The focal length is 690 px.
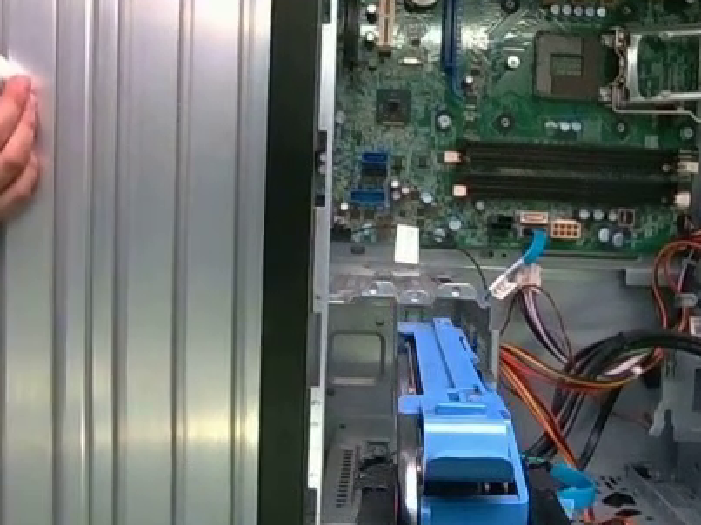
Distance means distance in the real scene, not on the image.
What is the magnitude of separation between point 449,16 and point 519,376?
227 millimetres

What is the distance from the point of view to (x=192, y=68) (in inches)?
17.99

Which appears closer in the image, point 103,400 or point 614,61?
point 614,61

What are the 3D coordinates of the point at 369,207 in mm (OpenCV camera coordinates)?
(13, -35, 438)

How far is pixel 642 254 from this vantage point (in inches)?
17.49

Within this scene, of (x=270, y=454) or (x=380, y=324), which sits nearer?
(x=270, y=454)

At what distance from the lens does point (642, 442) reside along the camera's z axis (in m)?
0.46

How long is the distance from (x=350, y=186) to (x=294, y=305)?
0.545 ft

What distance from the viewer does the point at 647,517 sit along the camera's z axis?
15.34 inches

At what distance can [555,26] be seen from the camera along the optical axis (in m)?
0.43

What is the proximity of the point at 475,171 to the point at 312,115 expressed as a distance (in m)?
0.18

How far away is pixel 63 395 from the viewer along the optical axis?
18.67 inches

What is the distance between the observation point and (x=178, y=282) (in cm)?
46.7

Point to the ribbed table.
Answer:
[143, 254]

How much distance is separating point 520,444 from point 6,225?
1.212 feet

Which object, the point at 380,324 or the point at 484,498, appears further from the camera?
the point at 380,324

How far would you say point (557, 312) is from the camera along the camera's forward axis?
1.484ft

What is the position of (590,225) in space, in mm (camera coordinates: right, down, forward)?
(155, -24, 433)
